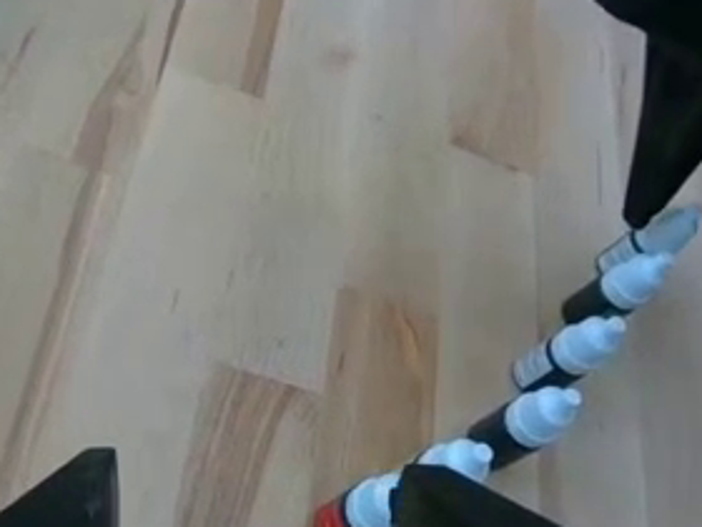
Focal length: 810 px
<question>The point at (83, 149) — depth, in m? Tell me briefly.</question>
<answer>From where the picture was taken, the point at (83, 149) is about 0.30 m away.</answer>
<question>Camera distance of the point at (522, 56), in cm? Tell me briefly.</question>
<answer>The z-distance from the camera to the point at (522, 56) is 44 cm.</answer>
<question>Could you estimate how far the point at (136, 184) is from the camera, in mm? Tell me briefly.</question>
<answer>The camera is separated from the point at (136, 184) by 302 mm.</answer>
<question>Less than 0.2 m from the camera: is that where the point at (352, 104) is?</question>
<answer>Nope</answer>
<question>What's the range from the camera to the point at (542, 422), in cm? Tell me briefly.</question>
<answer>Seen from the camera, the point at (542, 422) lies at a depth of 28 cm.</answer>
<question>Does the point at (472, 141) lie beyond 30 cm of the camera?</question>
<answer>Yep</answer>
